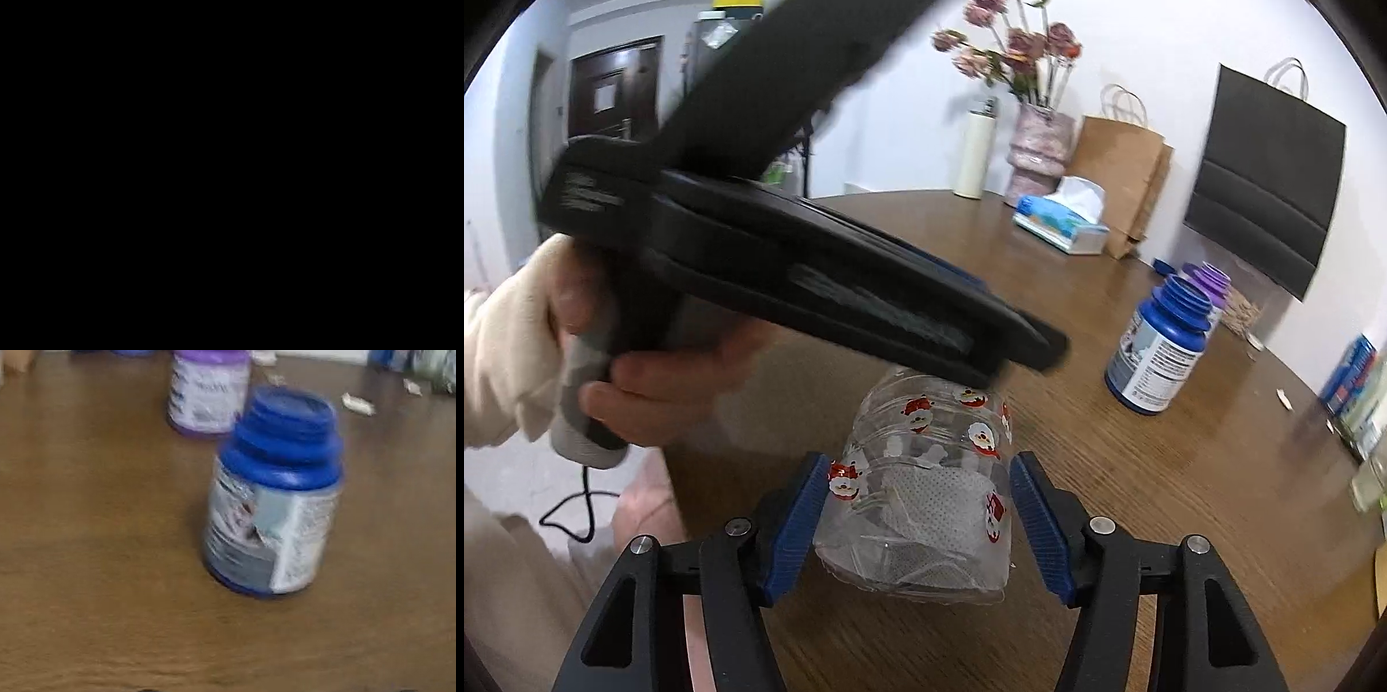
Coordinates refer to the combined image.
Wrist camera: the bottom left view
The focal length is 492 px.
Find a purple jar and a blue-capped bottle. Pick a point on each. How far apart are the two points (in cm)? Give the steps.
Purple jar: pixel (211, 373), depth ≈ 36.7 cm
Blue-capped bottle: pixel (271, 497), depth ≈ 22.2 cm
Gap in the image plane ≈ 13.4 cm
Depth gap = 36.7 − 22.2 = 14.5 cm
Distance = √(gap in the image plane² + depth gap²) = √(13.4² + 14.5²) = 19.7 cm
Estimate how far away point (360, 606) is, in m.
0.273
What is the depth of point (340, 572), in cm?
29.4
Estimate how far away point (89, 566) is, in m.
0.256
